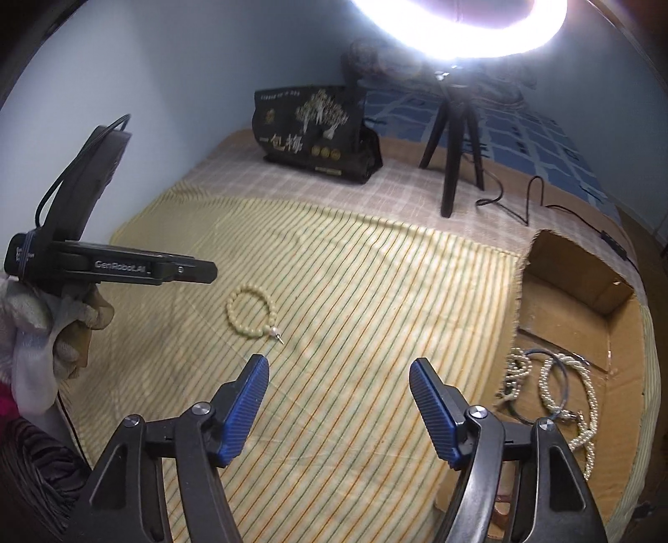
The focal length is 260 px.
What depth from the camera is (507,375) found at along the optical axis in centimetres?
17.4

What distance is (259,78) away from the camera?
514 millimetres

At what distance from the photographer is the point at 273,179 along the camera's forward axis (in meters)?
0.390

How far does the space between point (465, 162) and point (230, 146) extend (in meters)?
0.523

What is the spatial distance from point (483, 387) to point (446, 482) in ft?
0.274

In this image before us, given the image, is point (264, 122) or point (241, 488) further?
point (264, 122)

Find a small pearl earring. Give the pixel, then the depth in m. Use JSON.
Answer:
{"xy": [275, 332], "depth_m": 0.230}

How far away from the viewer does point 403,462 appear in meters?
0.156

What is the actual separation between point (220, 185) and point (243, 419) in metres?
0.448

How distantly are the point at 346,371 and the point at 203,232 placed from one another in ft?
0.927

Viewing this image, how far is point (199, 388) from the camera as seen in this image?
208 millimetres

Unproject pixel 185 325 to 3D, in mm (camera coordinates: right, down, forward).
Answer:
(-168, 39, 249)

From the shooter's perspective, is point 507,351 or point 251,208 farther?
point 251,208

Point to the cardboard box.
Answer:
[584, 293]

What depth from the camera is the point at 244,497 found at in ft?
0.487

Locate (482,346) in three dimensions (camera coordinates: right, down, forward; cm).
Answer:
(13.0, 5.0, 19.8)

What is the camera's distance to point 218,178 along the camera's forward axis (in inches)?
16.97

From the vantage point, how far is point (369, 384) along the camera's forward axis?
196 mm

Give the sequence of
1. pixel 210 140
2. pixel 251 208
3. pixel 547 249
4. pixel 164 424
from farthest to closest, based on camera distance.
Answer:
pixel 210 140, pixel 251 208, pixel 547 249, pixel 164 424
